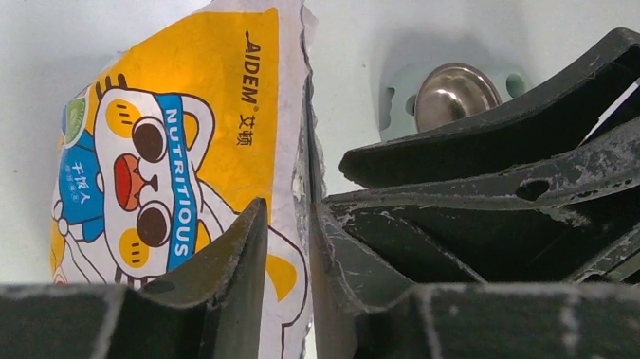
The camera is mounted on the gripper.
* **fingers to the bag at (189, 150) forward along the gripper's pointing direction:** 6.1 centimeters
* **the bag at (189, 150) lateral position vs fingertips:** left: 5.1 centimeters
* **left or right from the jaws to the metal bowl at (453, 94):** right
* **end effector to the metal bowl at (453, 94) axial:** 31.9 centimeters
